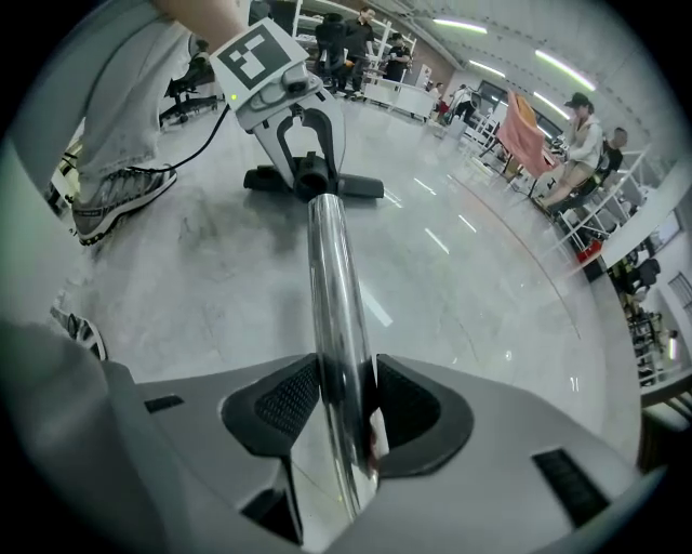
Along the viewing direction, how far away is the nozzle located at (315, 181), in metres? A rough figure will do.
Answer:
It's about 0.19 metres away.
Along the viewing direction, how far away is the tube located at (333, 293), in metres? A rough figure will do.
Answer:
It's about 0.11 metres away.
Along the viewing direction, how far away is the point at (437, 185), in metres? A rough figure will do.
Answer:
It's about 0.45 metres away.
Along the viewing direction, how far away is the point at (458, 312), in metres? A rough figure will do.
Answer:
It's about 0.23 metres away.
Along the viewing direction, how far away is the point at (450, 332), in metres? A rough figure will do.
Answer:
It's about 0.21 metres away.
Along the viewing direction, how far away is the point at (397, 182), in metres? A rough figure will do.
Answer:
It's about 0.39 metres away.
